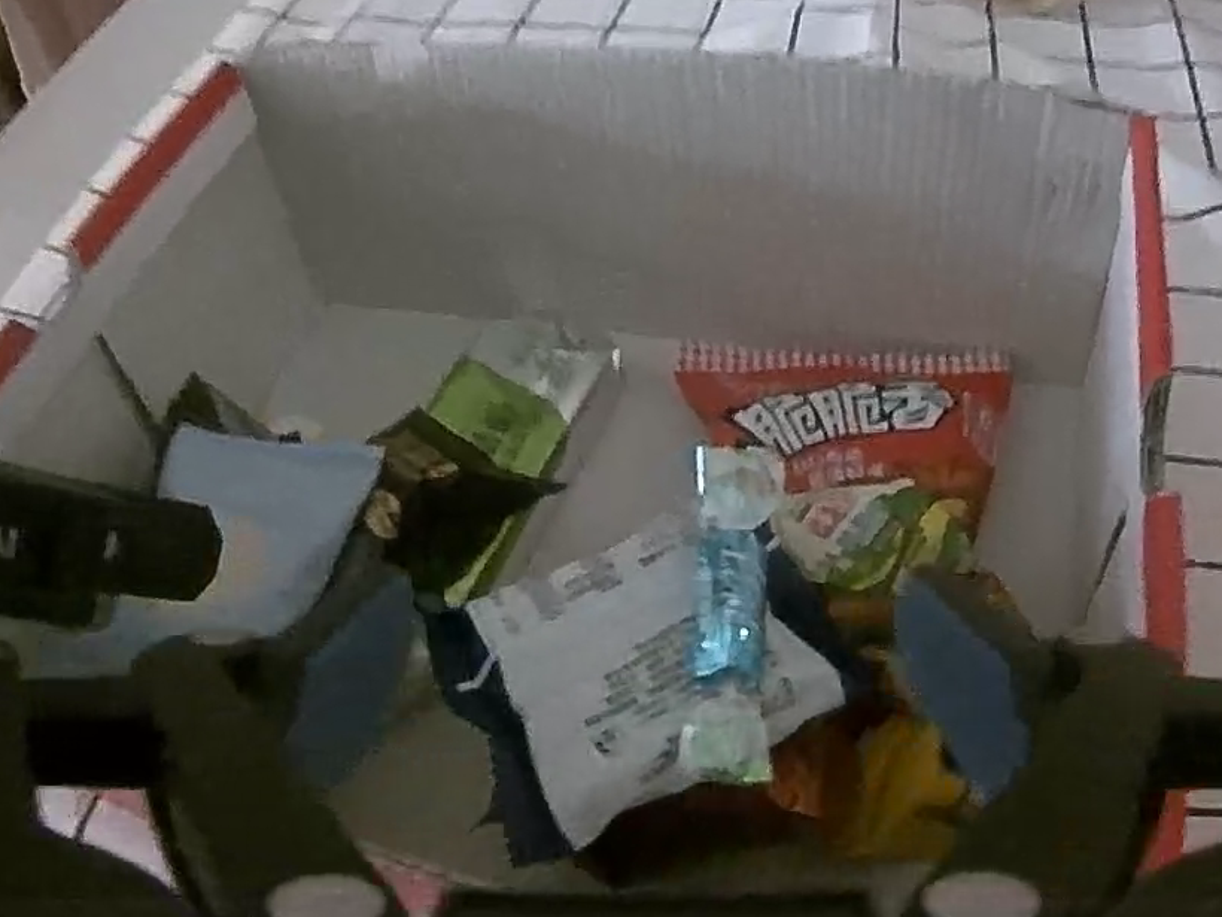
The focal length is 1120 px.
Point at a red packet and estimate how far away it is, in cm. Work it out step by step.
Position in the image: (844, 418)
Edge pixels: (705, 433), (997, 440)
Apparent size = sqrt((997 - 705)^2 + (440 - 433)^2) = 292 px
Actual size ≈ 8.1 cm
Depth = focal length * actual size / apparent size = 1120 * 8.1 / 292 = 31.1 cm
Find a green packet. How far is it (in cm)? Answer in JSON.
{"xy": [520, 383], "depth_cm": 33.7}
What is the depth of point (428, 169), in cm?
34.5
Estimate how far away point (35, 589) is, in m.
0.13
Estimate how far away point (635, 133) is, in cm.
31.7
